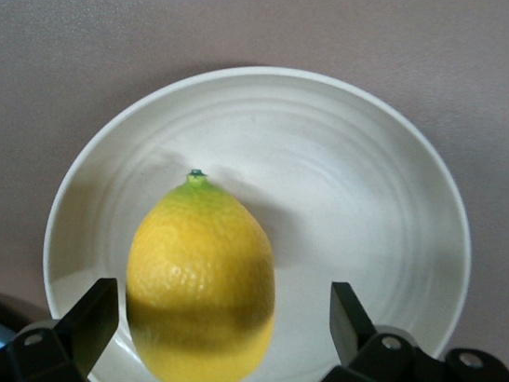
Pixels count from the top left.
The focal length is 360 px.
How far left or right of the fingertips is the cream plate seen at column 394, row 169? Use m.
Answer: right: 0.077 m
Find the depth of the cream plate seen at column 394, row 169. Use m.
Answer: about 0.165 m
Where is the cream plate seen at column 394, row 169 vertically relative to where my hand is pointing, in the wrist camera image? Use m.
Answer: up: 0.059 m
